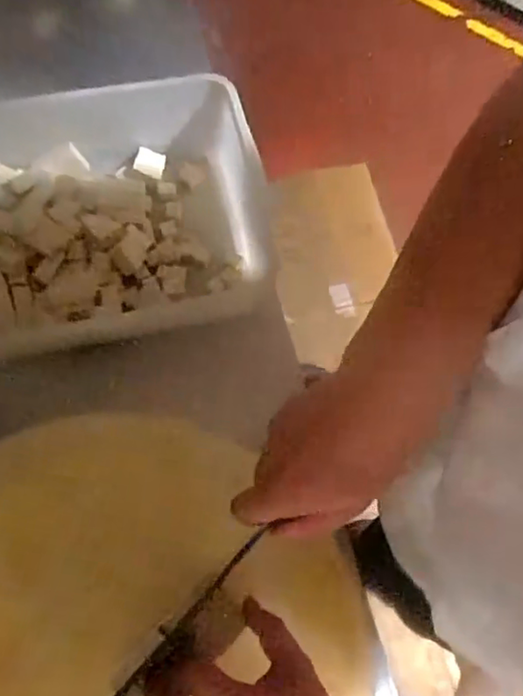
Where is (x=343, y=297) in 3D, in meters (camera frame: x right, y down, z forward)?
(0.222, -0.136, 1.638)

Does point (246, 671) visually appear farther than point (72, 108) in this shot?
No

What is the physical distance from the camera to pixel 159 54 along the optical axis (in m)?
1.036

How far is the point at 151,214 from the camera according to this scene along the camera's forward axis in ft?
2.315

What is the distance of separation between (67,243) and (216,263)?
169mm

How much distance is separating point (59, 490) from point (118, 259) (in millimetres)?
259

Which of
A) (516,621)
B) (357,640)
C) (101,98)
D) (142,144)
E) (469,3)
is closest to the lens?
(516,621)

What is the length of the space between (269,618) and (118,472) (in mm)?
204

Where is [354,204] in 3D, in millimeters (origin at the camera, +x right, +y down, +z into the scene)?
(266, -413, 1760)

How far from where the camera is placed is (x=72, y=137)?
0.694 m

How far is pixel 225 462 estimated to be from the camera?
1.919 feet

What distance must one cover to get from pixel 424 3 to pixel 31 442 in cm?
212.2

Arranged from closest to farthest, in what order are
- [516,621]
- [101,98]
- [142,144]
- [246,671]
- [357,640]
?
1. [516,621]
2. [246,671]
3. [357,640]
4. [101,98]
5. [142,144]

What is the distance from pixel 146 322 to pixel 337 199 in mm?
1213

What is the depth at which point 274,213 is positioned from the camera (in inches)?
64.98

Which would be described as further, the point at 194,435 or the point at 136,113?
the point at 136,113

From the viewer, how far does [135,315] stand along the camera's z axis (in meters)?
0.649

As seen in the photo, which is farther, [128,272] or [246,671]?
[128,272]

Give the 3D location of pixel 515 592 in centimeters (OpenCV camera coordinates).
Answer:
(12.3, 11.9, 28.6)

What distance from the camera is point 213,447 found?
0.586 metres

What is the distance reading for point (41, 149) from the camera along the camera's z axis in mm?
696

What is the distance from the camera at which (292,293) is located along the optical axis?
5.282 feet

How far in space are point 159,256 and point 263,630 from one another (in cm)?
42.1
